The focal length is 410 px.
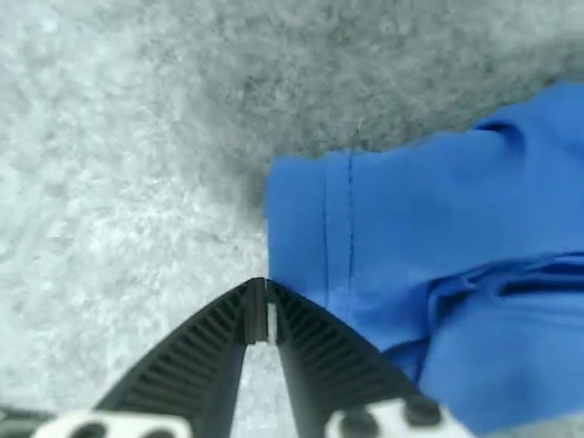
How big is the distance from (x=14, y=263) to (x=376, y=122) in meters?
0.132

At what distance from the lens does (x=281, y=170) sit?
0.366 feet

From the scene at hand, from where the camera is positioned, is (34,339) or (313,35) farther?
(34,339)

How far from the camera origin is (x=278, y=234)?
0.114m

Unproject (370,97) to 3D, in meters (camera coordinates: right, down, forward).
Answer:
(0.024, -0.037, 0.124)

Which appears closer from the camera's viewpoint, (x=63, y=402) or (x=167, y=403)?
(x=167, y=403)

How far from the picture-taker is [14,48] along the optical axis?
117 mm

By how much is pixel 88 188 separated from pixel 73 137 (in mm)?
17

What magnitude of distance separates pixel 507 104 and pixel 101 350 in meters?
0.166

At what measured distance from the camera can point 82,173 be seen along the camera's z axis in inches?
5.21

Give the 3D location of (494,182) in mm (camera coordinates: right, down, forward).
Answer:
(56, -10, 113)

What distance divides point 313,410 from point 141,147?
0.093 metres

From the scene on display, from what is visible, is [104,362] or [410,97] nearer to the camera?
[410,97]

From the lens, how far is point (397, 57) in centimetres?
12.0

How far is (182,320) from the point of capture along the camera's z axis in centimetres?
15.5

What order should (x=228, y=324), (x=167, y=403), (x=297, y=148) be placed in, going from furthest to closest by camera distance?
(x=297, y=148) → (x=228, y=324) → (x=167, y=403)

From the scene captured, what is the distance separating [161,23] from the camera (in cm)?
11.6

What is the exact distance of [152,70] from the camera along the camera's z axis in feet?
0.396

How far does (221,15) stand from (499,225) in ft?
0.317

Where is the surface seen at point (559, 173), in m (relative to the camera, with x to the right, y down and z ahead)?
(0.072, -0.012, 0.111)

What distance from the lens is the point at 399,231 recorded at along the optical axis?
0.115m

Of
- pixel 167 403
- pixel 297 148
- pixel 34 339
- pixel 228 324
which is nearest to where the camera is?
pixel 167 403

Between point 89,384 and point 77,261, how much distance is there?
0.184 feet
